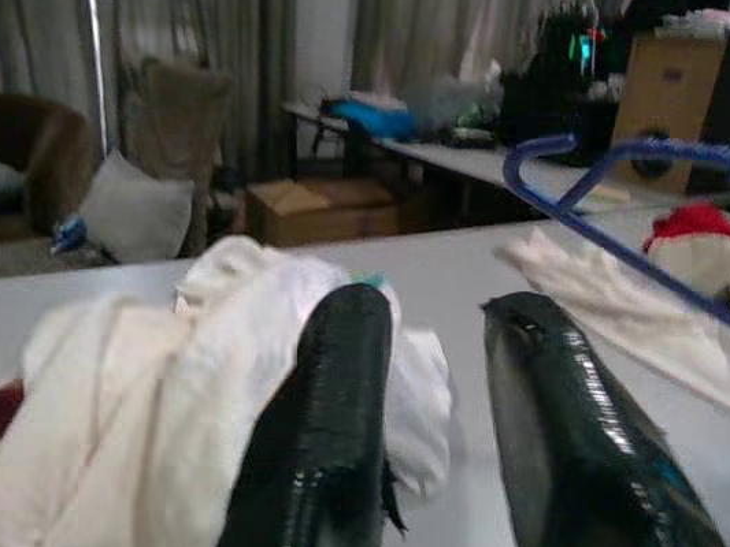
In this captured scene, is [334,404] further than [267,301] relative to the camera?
No

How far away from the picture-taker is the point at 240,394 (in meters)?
0.234

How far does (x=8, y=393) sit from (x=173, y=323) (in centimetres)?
7.5

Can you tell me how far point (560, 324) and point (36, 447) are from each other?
21.1 centimetres

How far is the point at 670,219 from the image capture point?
88.9 centimetres

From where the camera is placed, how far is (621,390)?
68 mm

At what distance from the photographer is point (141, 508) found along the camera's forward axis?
7.77 inches

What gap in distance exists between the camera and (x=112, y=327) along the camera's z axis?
0.284 meters

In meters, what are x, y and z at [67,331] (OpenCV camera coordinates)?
(-0.143, 0.028, 0.277)

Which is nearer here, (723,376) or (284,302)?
(284,302)

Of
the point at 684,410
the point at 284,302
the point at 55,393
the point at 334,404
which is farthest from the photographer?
the point at 684,410

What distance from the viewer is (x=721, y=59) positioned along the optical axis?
1.058 m

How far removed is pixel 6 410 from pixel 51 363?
2.5cm

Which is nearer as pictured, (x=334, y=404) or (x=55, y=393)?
(x=334, y=404)

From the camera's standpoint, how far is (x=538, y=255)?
715 millimetres

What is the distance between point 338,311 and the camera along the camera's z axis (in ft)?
0.285

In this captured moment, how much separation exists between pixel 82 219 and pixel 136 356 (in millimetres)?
1148

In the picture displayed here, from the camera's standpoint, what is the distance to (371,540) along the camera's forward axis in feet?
0.217

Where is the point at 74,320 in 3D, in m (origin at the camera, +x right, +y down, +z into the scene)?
(-0.145, 0.024, 0.286)

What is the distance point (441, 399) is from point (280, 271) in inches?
5.67

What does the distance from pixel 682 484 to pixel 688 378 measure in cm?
49.9

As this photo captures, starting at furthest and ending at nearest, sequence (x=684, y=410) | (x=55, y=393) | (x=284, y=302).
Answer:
1. (x=684, y=410)
2. (x=284, y=302)
3. (x=55, y=393)

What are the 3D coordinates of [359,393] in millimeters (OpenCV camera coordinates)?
(-1, 15, 68)
